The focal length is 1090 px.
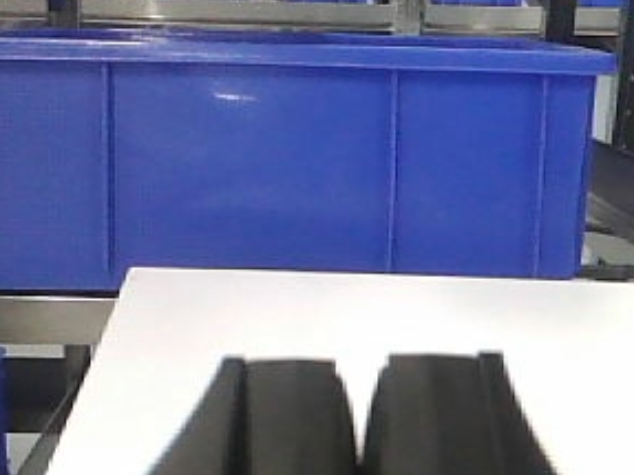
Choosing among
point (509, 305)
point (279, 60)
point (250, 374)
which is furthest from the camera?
point (279, 60)

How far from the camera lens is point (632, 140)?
1439 mm

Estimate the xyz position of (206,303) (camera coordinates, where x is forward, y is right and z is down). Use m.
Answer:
(0.627, -0.063, 0.037)

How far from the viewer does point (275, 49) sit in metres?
0.707

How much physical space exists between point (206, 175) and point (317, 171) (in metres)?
0.073

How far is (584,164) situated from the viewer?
0.731m

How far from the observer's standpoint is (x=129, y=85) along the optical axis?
0.711m

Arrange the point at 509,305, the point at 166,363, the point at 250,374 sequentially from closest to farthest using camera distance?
the point at 250,374 → the point at 166,363 → the point at 509,305

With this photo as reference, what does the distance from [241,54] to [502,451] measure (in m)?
0.625

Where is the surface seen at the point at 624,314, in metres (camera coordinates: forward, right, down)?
(0.633, 0.178, 0.045)

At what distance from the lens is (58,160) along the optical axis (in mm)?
726

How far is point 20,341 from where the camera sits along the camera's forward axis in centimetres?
76.2

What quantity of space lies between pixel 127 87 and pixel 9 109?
0.254 feet

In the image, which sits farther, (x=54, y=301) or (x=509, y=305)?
(x=54, y=301)

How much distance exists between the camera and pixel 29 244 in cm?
74.1

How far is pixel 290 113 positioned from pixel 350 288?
5.31 inches

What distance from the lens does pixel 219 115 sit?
71.7 centimetres

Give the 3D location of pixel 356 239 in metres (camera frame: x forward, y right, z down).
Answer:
(0.741, 0.027, 0.002)

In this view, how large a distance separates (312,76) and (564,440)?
0.996 feet

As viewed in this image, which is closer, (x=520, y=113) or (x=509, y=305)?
(x=509, y=305)

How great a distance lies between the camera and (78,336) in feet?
2.494

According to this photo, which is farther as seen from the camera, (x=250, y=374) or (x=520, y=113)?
(x=520, y=113)

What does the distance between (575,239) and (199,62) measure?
0.282m
